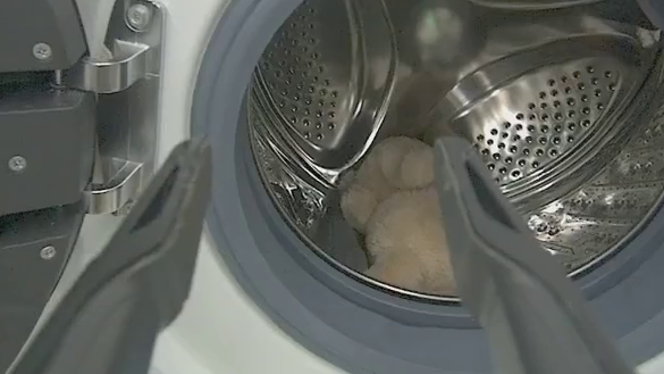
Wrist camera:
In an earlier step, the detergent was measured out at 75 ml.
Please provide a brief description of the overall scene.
Two dark grey gripper fingers are positioned in front of a white front-loading washing machine. A fluffy, cream-coloured plush item lies inside the perforated metal drum, which is surrounded by a blue-grey rubber seal.
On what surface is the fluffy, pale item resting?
The metal drum of a washing machine
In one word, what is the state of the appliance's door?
Open
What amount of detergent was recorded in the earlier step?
75 ml
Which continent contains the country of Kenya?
Kenya is located in Africa.
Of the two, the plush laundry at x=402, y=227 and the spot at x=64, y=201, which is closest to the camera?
The spot at x=64, y=201
